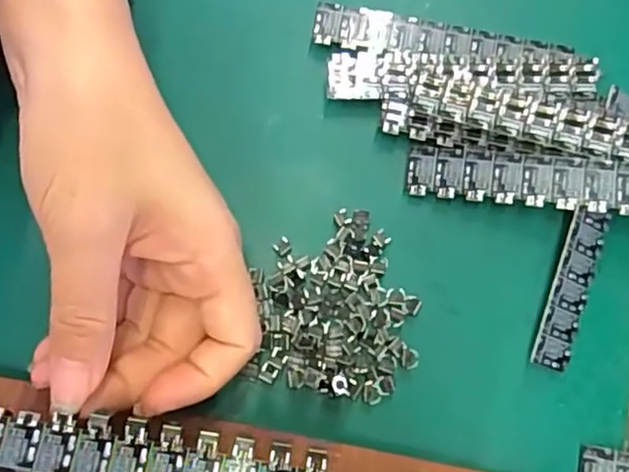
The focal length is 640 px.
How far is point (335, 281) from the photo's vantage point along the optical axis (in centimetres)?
24.2

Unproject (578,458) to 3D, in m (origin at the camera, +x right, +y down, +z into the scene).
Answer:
(0.095, 0.079, 0.231)

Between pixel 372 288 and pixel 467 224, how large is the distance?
0.044 m

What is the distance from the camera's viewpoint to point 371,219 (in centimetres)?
24.7

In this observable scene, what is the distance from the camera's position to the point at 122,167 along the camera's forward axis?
185 mm

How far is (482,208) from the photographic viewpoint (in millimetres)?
244

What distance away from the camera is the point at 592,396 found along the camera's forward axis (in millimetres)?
239

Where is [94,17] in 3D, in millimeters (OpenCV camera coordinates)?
(-69, -69, 198)

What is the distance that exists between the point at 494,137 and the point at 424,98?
0.031 m

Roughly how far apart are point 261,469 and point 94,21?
0.481 feet

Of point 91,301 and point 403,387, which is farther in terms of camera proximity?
point 403,387

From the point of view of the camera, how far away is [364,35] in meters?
0.262

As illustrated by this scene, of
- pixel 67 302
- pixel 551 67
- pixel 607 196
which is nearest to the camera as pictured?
pixel 67 302

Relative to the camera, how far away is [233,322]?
21.1 cm

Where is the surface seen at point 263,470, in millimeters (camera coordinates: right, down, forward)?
(-15, 69, 193)

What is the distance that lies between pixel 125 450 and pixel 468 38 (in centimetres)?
20.1

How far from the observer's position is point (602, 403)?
23.9cm

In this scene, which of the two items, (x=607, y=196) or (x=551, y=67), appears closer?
(x=607, y=196)

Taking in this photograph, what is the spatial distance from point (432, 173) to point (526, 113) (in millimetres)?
42

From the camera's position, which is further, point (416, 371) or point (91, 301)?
point (416, 371)

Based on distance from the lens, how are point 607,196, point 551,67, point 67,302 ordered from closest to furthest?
point 67,302
point 607,196
point 551,67

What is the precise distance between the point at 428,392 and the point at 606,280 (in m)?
0.082

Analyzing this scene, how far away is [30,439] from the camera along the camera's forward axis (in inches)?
7.69
